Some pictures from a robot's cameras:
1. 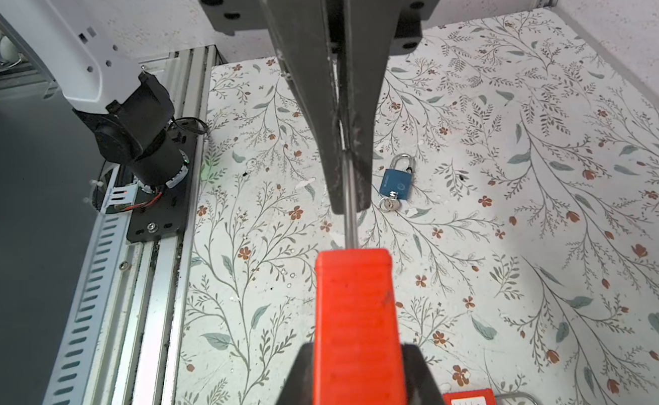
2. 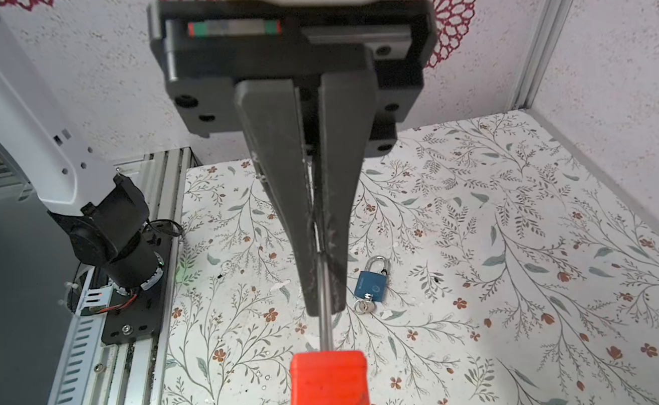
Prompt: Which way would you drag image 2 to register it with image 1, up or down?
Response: up

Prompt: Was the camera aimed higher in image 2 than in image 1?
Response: yes

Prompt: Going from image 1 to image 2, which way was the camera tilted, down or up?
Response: up

